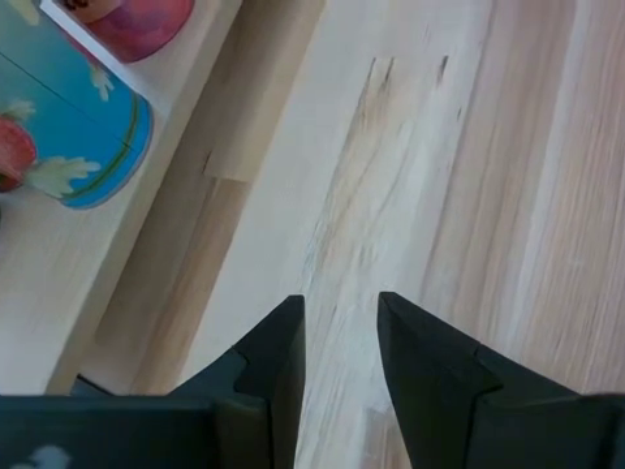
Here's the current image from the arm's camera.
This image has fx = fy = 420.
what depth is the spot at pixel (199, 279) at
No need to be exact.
21 centimeters
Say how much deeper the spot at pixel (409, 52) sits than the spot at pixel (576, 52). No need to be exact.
3 centimeters
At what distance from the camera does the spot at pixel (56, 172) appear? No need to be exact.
17 centimeters
